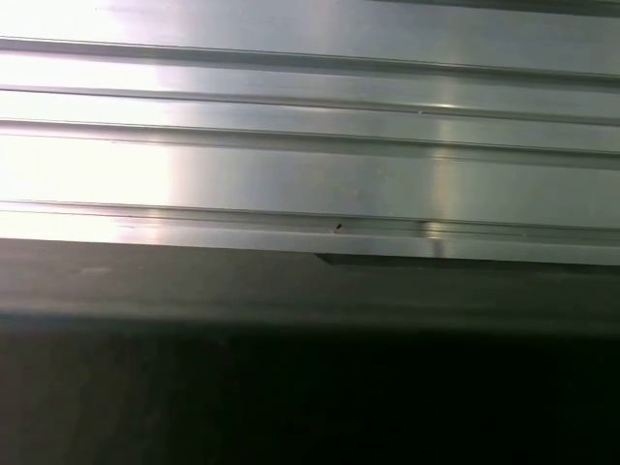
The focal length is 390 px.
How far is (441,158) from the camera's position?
0.674 ft

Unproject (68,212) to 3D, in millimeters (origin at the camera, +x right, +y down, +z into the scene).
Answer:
(-127, -13, 201)

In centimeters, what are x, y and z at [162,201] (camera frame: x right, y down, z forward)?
(-7.7, -1.9, 20.1)

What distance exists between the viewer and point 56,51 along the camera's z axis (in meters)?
0.183

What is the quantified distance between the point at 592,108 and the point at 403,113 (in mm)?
97

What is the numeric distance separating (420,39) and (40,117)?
0.191m

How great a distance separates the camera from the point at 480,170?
0.678 feet

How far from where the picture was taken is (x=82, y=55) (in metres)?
0.184

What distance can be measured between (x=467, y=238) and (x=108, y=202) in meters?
0.194

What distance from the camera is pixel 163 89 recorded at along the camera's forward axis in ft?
0.617

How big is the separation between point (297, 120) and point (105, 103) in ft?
0.312

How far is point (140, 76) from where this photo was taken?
18.6 centimetres

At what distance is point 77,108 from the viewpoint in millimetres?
186

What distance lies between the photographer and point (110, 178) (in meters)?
0.196

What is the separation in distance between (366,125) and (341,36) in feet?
0.146

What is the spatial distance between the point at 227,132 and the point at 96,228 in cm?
8.7

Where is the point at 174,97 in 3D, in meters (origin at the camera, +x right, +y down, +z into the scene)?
(-0.066, -0.070, 0.189)

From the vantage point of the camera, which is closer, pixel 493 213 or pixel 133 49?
pixel 133 49

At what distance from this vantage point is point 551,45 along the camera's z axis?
18.9 cm

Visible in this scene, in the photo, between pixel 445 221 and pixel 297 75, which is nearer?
pixel 297 75
